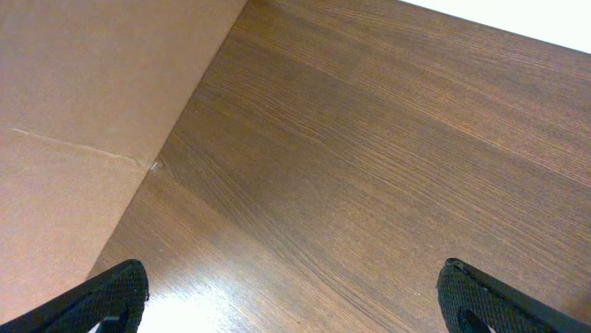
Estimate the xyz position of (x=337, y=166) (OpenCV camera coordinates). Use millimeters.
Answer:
(59, -2, 433)

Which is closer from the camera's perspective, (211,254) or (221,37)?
(211,254)

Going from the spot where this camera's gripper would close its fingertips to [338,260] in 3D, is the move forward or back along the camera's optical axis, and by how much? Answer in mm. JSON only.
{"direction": "forward", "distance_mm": 313}

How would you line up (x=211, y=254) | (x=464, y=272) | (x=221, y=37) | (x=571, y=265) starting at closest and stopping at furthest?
(x=464, y=272) → (x=571, y=265) → (x=211, y=254) → (x=221, y=37)

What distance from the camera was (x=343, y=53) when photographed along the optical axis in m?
0.463

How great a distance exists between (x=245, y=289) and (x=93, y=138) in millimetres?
317

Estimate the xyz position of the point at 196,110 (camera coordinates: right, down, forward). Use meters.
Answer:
(-0.178, -0.101, 0.532)

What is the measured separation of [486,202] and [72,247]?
0.629 meters

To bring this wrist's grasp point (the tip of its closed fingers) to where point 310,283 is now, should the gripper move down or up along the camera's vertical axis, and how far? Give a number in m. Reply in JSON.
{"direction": "down", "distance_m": 0.126}

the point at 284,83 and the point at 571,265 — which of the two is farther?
the point at 284,83

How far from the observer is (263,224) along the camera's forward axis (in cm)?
45.1

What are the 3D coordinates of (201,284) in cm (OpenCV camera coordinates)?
(-14.8, 18.3, 46.7)

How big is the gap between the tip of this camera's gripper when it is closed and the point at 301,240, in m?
0.341

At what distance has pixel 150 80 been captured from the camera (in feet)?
1.542

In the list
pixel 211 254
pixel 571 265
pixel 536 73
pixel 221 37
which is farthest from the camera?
pixel 221 37

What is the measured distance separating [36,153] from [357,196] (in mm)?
433

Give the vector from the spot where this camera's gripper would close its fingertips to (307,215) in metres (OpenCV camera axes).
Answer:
(0.016, 0.035, 0.338)

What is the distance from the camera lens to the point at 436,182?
388mm

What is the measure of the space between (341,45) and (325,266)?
0.332 m

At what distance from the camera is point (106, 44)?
1.300 feet

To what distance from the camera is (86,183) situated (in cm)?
46.4

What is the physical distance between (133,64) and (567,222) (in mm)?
597

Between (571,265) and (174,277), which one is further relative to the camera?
(174,277)

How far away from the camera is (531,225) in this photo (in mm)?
348

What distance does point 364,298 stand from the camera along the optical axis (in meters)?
0.389

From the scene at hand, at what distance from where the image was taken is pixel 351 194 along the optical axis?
419 mm

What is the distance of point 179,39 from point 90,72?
14.3cm
